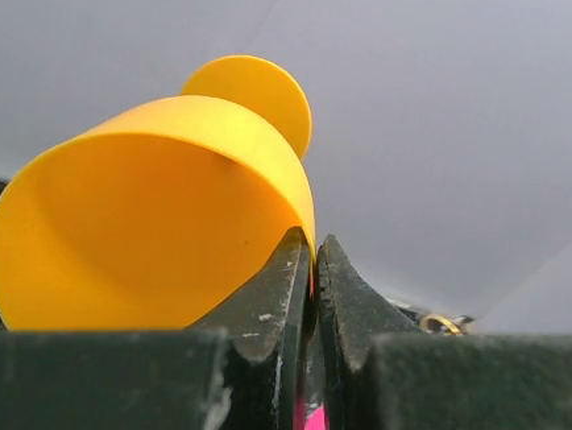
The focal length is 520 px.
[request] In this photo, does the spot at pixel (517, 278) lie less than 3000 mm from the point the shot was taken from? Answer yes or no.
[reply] Yes
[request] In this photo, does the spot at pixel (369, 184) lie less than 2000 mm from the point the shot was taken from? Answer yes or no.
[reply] Yes
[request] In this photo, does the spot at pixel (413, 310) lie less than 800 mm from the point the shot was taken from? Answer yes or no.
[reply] No
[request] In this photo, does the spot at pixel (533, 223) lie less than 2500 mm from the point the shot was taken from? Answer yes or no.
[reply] Yes
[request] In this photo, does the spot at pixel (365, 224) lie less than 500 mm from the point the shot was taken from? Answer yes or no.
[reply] No
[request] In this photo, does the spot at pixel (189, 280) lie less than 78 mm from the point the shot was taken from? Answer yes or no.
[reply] No
